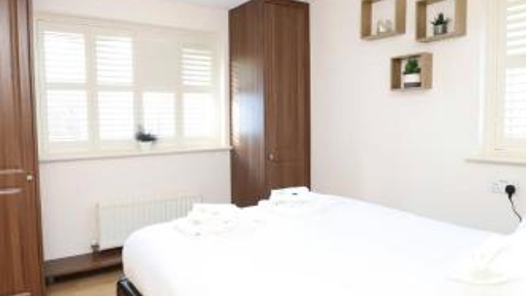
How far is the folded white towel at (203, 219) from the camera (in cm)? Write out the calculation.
Opposite edges: (174, 221), (239, 220)
Actual span ≈ 35.4 cm
Apparent span = √((239 - 174)² + (221 - 220)²) = 65 px
Focal length ≈ 380 px
Depth = focal length · actual span / apparent span = 380 · 35.4 / 65 = 207.0 cm
